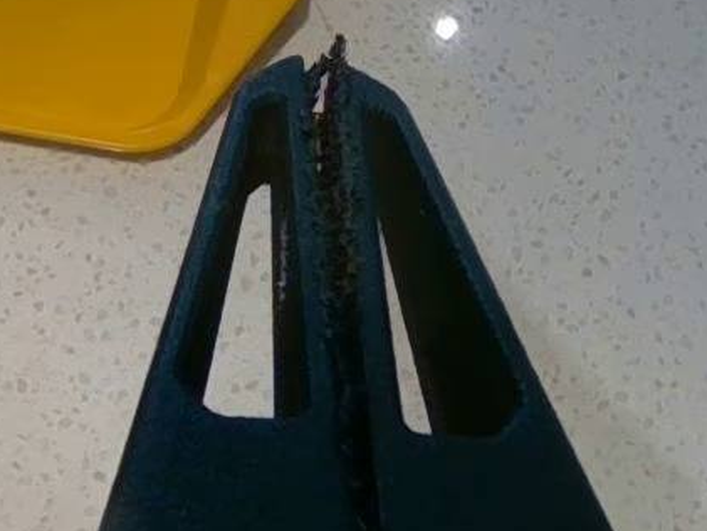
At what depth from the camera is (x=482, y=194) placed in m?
0.38

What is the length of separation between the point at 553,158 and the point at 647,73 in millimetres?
57

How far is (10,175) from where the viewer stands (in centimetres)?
35.3

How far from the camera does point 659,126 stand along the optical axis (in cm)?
41.0

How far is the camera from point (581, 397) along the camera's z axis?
0.36 m

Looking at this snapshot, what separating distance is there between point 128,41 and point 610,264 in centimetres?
18.5

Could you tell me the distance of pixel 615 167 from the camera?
399 mm

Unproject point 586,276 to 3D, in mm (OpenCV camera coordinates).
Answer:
(77, 3, 380)

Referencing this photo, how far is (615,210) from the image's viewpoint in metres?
0.39

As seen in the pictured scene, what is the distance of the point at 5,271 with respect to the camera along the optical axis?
1.122 feet

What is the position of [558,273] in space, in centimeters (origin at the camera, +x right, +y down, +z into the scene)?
(6.7, 0.1, 37.8)

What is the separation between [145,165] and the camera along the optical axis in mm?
361

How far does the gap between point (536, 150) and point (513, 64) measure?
3.5cm

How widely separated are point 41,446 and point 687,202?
0.24 metres

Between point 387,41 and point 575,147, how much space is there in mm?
77

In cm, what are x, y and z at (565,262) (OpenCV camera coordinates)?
(7.0, -0.2, 38.1)

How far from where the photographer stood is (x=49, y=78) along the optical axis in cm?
37.1
